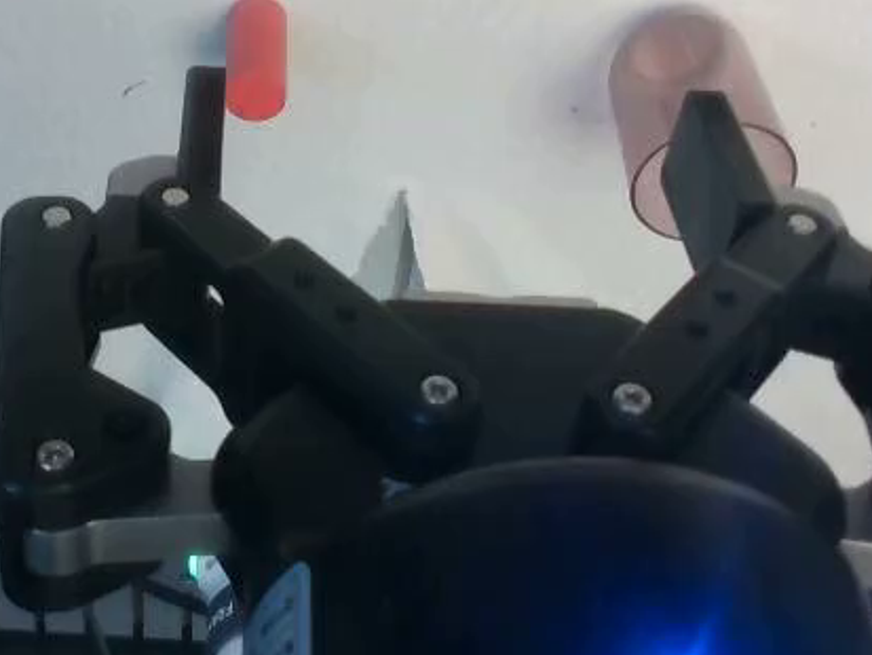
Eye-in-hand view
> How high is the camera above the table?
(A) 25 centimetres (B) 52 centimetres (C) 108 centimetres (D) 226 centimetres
(B)
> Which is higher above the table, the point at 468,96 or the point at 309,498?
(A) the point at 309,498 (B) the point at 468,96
(A)
